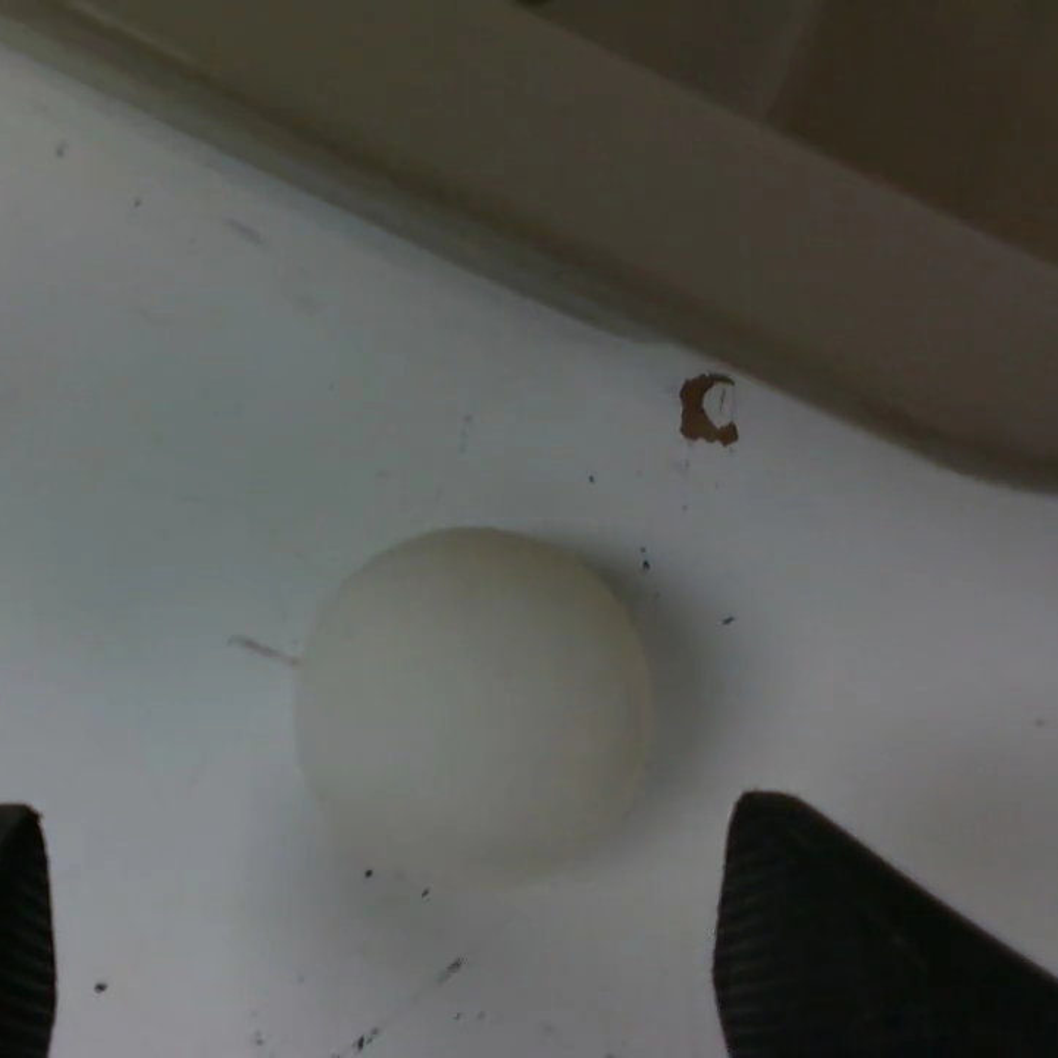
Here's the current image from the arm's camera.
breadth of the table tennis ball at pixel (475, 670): 0.046 m
